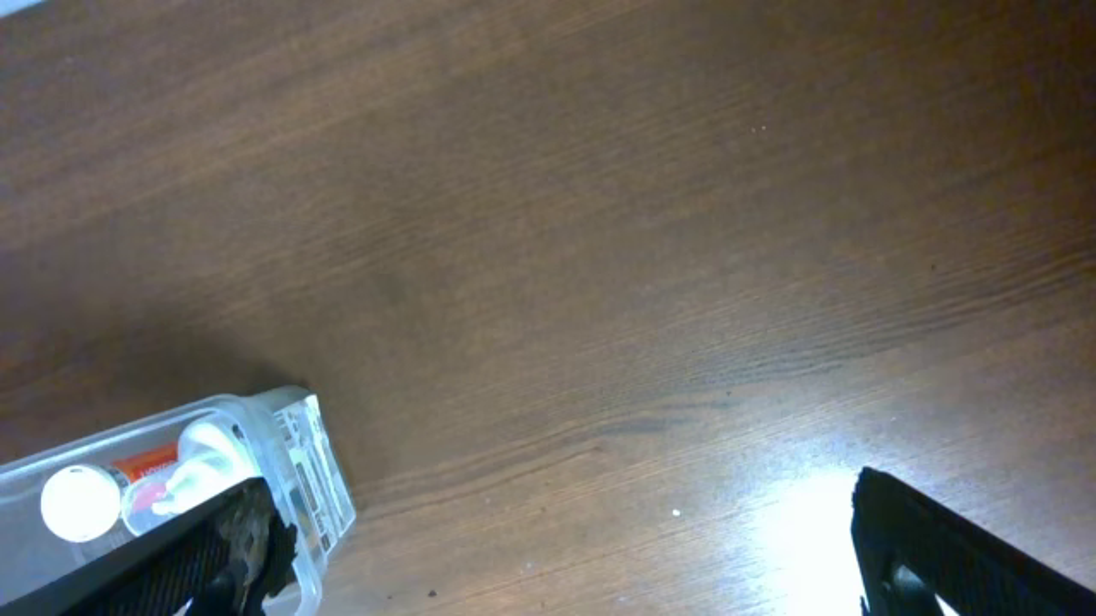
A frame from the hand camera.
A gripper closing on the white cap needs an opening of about 0.035 m.
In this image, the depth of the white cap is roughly 0.250 m.
